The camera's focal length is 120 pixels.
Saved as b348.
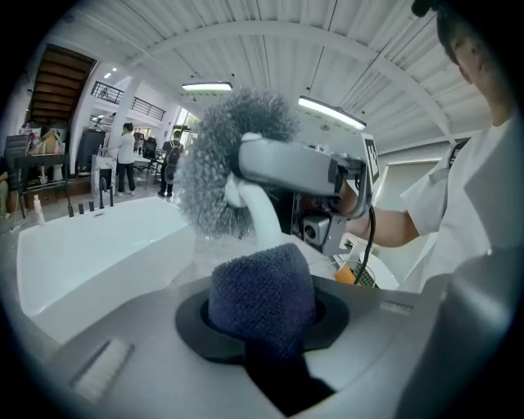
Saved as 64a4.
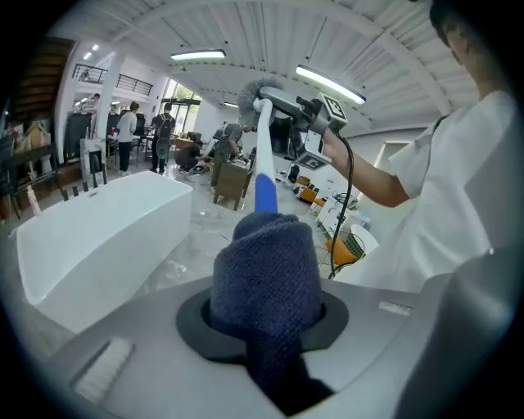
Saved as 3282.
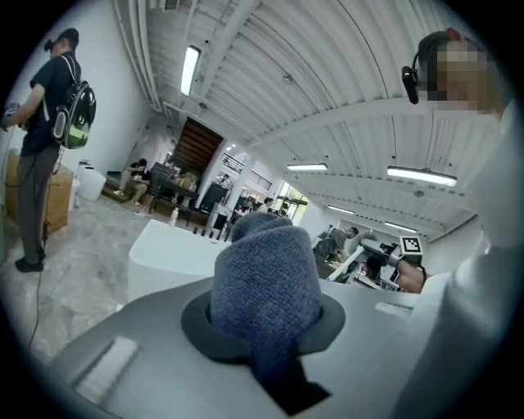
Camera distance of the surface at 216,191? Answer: It's 349.8 centimeters away.
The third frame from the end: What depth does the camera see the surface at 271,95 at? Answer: 8.1 centimeters from the camera.
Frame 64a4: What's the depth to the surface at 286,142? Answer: The depth is 23.8 centimeters.
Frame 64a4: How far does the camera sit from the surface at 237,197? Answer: Roughly 213.0 centimeters.
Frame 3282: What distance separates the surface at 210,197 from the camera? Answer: Depth: 345.1 centimeters.
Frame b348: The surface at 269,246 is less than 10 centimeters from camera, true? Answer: Yes.
